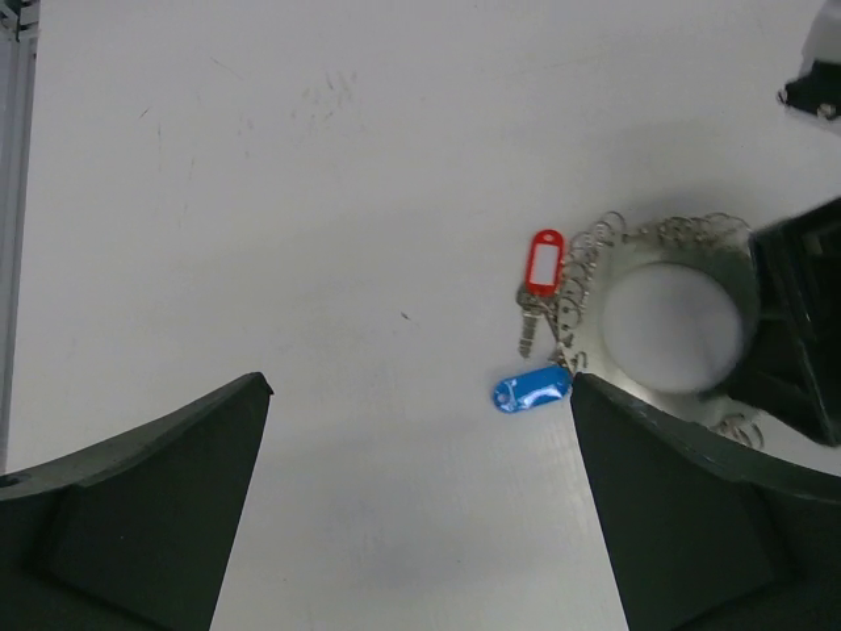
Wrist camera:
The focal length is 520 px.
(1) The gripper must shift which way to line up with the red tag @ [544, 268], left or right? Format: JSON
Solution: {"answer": "right"}
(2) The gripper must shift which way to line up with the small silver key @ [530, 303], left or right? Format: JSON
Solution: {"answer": "right"}
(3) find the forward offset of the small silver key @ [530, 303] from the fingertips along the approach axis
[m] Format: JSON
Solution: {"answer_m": 0.142}
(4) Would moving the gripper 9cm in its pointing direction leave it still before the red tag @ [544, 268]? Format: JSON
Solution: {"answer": true}
